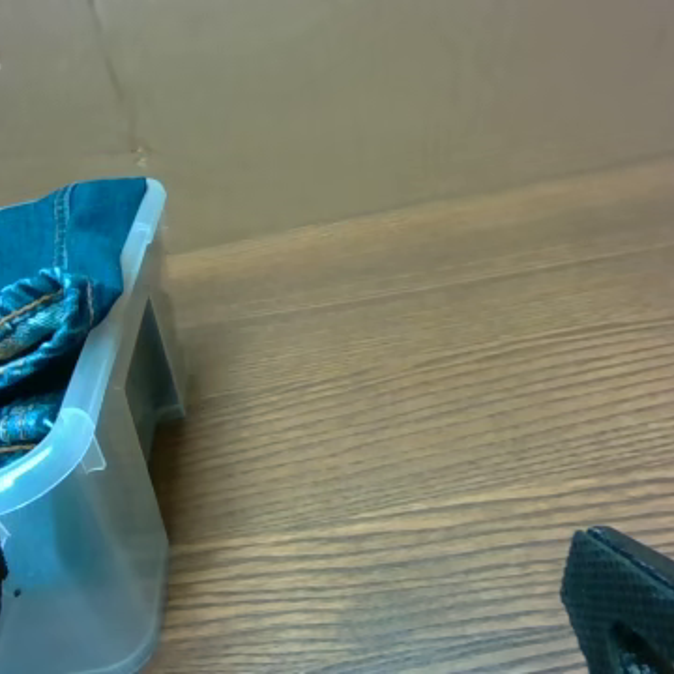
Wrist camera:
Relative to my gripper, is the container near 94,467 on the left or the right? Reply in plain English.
From what I can see, left.
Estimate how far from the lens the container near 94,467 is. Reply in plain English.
About 200 millimeters from the camera.
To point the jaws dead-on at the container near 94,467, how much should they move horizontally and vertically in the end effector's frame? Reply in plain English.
Move 63 millimeters left and 52 millimeters down.
